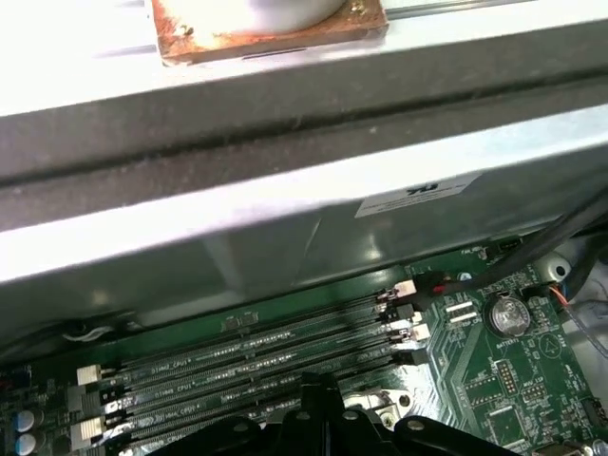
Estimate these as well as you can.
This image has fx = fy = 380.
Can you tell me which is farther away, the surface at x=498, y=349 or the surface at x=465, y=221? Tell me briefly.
My answer is the surface at x=498, y=349.
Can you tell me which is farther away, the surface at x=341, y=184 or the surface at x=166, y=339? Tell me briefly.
My answer is the surface at x=166, y=339.
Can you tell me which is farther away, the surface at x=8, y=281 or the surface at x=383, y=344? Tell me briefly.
My answer is the surface at x=383, y=344.
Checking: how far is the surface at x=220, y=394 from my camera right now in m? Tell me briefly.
Approximately 0.169m.
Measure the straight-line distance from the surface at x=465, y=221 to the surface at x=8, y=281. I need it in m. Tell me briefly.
Just about 0.142m.
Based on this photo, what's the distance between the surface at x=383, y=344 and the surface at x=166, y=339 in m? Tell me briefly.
Close to 0.103m.
